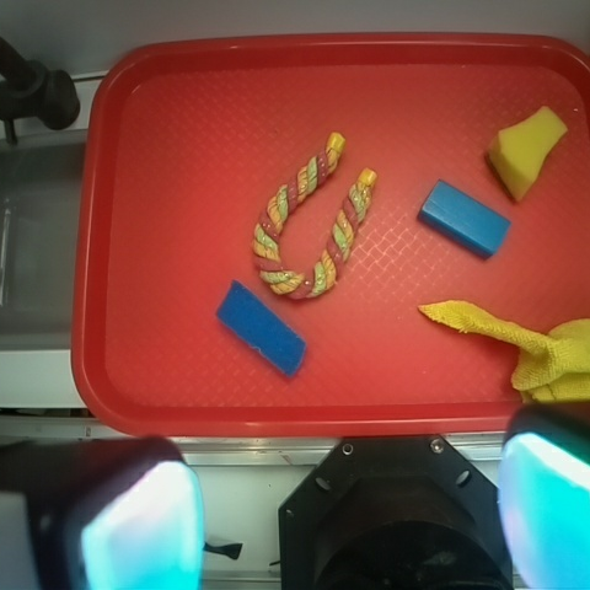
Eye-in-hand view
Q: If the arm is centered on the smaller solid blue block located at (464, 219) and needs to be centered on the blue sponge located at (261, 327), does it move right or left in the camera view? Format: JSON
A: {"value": "left"}
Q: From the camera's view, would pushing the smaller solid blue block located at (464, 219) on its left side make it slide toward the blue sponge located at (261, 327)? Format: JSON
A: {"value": "no"}
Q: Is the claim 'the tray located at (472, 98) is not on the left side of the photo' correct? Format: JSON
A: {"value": "yes"}
